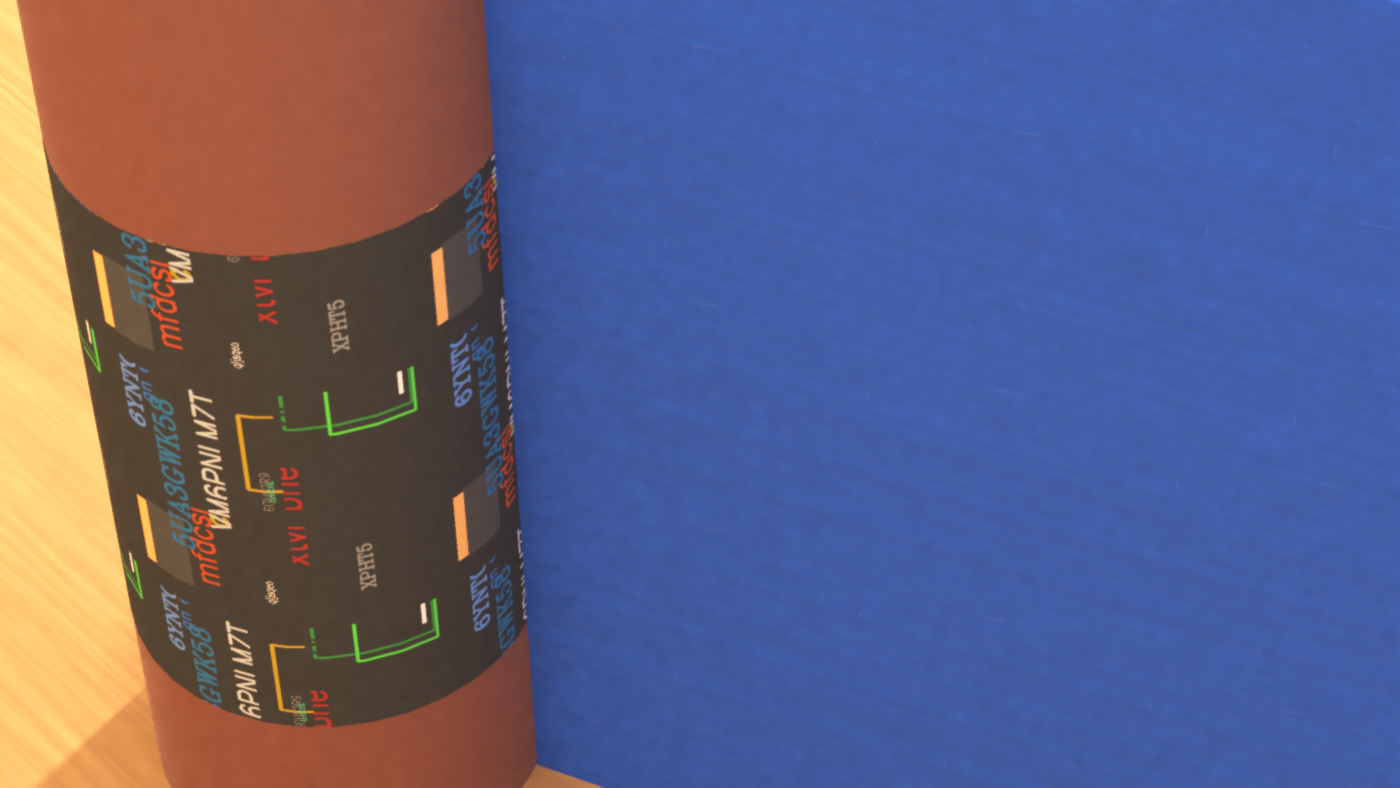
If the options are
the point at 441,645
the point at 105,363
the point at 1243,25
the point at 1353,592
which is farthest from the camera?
the point at 441,645

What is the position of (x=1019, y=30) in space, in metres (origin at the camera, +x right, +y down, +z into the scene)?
(0.045, -0.051, 0.472)

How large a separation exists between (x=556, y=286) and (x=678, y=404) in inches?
1.12

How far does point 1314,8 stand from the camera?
44.8 cm

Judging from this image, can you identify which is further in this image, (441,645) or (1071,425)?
(441,645)

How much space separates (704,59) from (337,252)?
0.215ft

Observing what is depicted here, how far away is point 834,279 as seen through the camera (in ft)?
1.70

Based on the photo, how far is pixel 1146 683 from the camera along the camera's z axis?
0.55 m

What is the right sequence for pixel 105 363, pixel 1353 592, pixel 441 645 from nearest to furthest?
pixel 1353 592, pixel 105 363, pixel 441 645

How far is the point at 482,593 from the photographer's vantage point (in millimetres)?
587

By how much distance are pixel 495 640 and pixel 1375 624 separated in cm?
16.2

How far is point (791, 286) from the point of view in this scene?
0.52 m

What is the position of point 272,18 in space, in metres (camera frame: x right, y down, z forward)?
(-0.062, -0.055, 0.488)

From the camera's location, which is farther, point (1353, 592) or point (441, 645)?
point (441, 645)

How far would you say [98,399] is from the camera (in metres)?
0.56

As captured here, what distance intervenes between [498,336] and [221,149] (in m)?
0.07

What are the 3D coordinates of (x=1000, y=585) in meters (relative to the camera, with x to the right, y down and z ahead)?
(0.049, 0.031, 0.548)

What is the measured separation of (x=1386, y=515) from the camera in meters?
0.50

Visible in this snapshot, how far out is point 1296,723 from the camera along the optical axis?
54.0 cm

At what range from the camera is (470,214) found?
532 millimetres

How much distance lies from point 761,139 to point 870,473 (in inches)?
2.61

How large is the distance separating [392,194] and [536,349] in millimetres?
54

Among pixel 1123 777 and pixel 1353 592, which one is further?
pixel 1123 777
